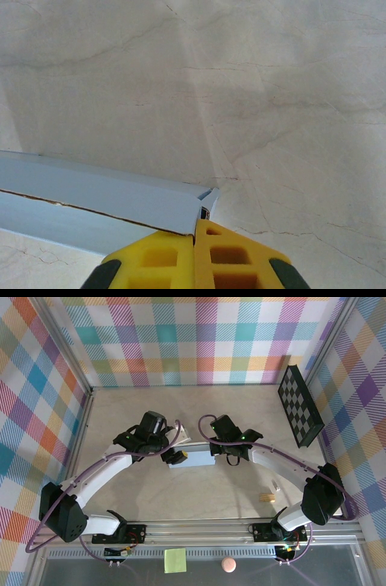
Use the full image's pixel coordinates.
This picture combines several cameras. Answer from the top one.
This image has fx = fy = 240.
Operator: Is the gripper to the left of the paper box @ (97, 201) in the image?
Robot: nope
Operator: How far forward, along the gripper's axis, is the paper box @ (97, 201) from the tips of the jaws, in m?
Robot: approximately 0.010 meters
